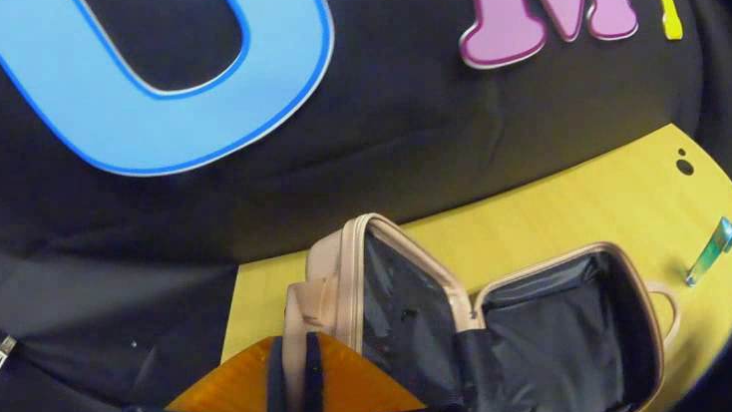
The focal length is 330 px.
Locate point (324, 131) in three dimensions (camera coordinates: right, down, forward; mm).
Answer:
(-39, -82, 300)

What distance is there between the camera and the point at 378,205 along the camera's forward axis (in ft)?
1.409

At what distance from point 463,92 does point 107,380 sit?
2.558 feet

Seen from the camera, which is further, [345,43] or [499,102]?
[499,102]

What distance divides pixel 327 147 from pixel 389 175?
0.315 ft

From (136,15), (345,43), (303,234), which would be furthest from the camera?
(303,234)

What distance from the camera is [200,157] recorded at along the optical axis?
273 millimetres

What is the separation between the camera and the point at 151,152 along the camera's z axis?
0.246 m

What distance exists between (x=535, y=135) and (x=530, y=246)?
0.198 m

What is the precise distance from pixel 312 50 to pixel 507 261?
42.4 cm

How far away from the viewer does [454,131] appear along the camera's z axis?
34.5cm

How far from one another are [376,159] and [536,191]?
13.66 inches

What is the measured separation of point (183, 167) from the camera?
27.7 cm

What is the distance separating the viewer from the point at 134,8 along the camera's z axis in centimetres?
14.7

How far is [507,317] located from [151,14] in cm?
50.8

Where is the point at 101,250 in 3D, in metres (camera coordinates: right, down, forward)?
(-0.367, 0.081, 0.333)

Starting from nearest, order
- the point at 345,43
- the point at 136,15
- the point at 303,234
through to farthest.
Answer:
1. the point at 136,15
2. the point at 345,43
3. the point at 303,234

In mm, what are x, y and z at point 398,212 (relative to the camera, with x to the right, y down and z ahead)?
(49, 12, 477)

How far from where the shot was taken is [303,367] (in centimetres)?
11.1

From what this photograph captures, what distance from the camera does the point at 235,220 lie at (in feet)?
1.249

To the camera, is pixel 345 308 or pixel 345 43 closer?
pixel 345 308

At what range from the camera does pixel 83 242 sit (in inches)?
12.19

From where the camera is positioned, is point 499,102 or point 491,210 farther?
point 491,210
